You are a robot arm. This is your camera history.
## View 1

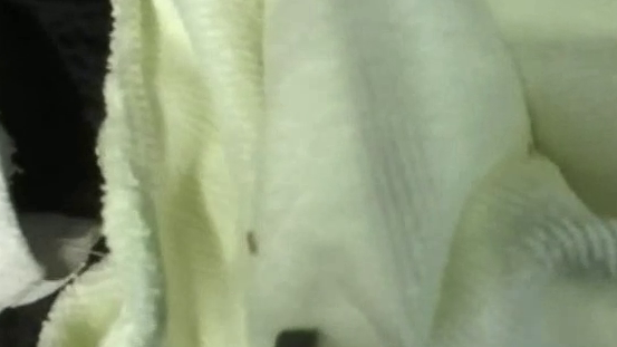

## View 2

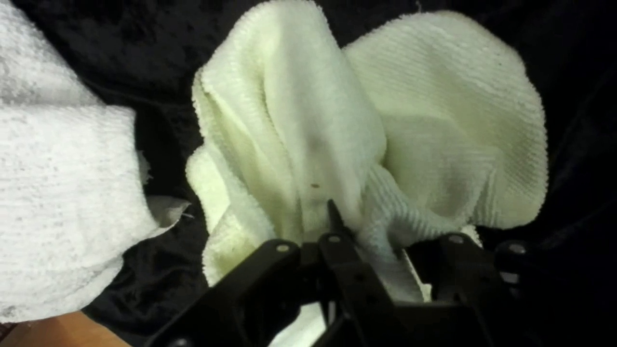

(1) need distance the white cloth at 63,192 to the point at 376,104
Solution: 0.153 m
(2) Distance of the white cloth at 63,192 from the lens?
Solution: 0.170 m
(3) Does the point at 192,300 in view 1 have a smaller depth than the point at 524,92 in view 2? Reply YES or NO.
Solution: NO
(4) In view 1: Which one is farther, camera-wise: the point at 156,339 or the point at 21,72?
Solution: the point at 21,72
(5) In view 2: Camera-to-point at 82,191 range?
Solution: 0.170 m
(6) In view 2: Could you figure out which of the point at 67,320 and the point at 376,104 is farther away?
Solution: the point at 67,320
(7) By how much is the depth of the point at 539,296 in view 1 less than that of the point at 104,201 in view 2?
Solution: 0.030 m
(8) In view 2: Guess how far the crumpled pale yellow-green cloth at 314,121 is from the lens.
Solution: 0.139 m
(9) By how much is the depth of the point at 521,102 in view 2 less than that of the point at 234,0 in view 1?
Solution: 0.026 m
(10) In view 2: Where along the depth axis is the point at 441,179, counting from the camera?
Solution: 0.142 m
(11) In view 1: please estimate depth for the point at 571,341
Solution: 0.145 m
